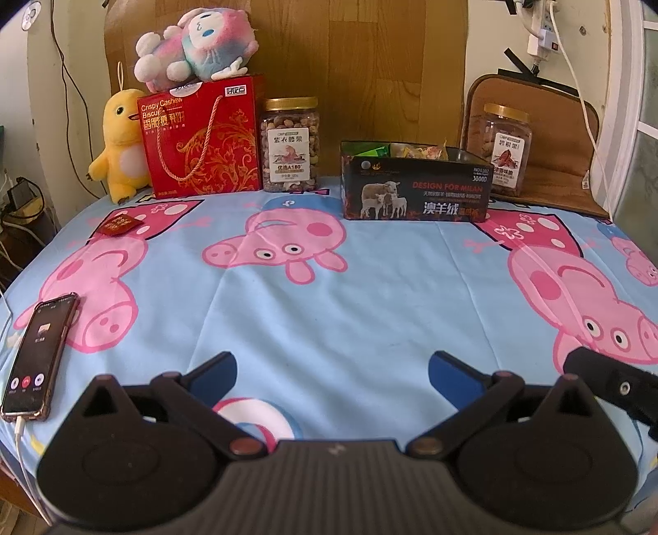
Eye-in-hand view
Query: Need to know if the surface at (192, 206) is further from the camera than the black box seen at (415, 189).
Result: Yes
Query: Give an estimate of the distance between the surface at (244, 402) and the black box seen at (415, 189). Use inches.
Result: 12.1 in
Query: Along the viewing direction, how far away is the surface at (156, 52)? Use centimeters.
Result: 32.9 cm
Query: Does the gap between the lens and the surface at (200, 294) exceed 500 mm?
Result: No
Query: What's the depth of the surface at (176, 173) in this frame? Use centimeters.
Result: 45.1 cm
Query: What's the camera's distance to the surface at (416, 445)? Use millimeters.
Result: 59 mm
